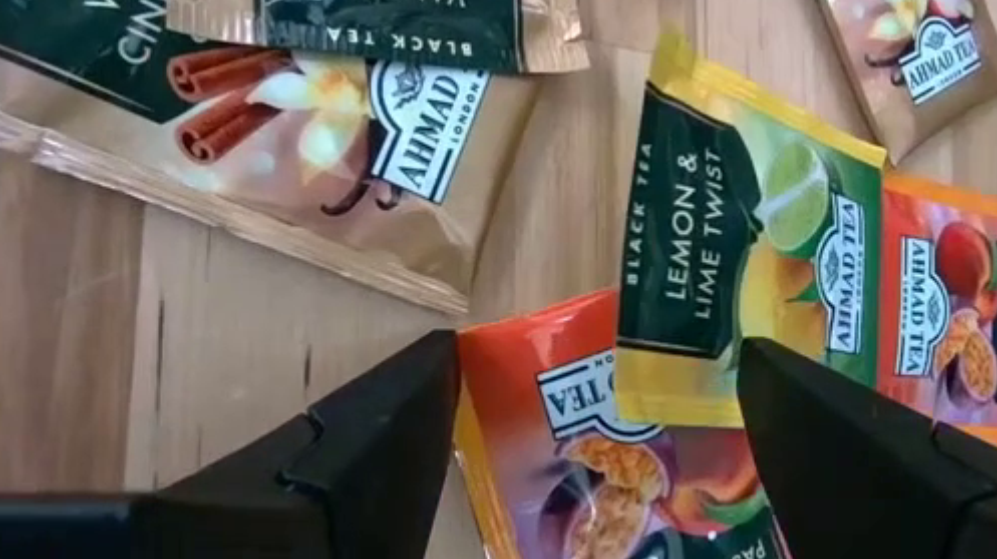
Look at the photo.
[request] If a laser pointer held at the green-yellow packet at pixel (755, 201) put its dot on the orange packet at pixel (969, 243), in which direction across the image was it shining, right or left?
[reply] right
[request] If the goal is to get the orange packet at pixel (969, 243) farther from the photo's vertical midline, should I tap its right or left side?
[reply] left
